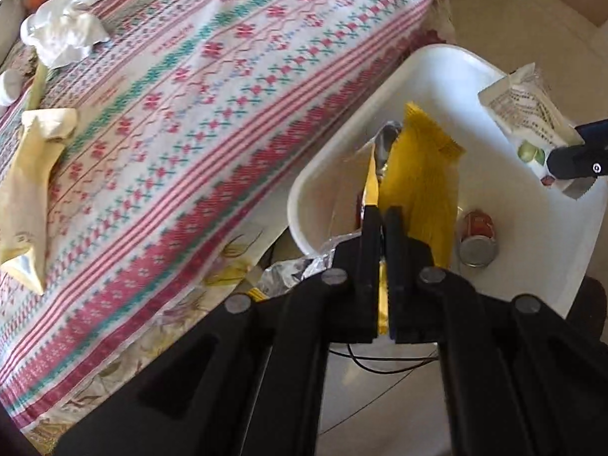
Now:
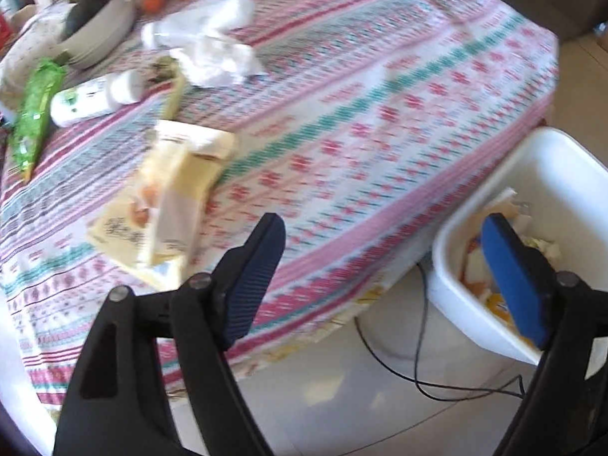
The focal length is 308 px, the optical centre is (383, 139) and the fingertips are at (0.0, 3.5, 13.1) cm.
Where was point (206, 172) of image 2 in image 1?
[52, 156]
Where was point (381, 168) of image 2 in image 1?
[197, 114]
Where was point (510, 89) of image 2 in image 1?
out of view
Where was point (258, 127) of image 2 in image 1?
[96, 96]
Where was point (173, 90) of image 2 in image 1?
[35, 78]
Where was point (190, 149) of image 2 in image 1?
[43, 135]
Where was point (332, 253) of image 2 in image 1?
[146, 227]
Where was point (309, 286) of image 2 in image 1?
[133, 270]
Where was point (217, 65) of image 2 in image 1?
[62, 41]
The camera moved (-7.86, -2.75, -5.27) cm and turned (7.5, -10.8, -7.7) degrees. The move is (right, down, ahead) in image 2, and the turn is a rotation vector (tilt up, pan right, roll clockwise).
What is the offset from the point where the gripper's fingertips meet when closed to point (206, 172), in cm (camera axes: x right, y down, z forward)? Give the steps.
Same point in image 1: (52, 156)
Lens distortion: too large to triangulate
Depth ≈ 22.4 cm
Right of the camera ≈ -14.6 cm
Down from the camera ≈ 2.8 cm
From the fingertips = (right, down, depth) − fingertips = (-14.6, 2.8, 22.4) − (0.0, 3.5, 13.1) = (-14.6, -0.7, 9.3) cm
Between the fingers? no
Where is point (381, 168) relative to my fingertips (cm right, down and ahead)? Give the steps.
Same point in image 1: (197, 114)
Lens distortion: too large to triangulate
Depth ≈ 23.6 cm
Right of the camera = (x − centre x) × depth / focal length = (381 − 383) × 23.6 / 308 = -0.2 cm
Down from the camera = (y − centre y) × depth / focal length = (168 − 139) × 23.6 / 308 = 2.2 cm
From the fingertips = (right, down, depth) − fingertips = (-0.2, 2.2, 23.6) − (0.0, 3.5, 13.1) = (-0.2, -1.3, 10.5) cm
Between the fingers? no
